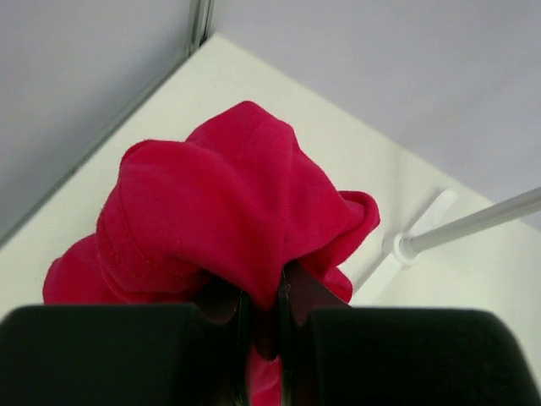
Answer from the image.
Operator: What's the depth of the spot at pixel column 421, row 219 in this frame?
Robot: Close to 57.9 centimeters.
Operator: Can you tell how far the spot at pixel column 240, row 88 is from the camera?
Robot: 60.0 centimeters or so.
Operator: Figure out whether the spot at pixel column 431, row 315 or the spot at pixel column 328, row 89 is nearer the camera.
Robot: I'd say the spot at pixel column 431, row 315.
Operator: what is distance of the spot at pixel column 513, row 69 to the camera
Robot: Roughly 48.1 centimeters.
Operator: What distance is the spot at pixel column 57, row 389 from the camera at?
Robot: Maybe 2.9 centimeters.
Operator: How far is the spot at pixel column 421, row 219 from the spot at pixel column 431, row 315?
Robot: My estimate is 59.9 centimeters.
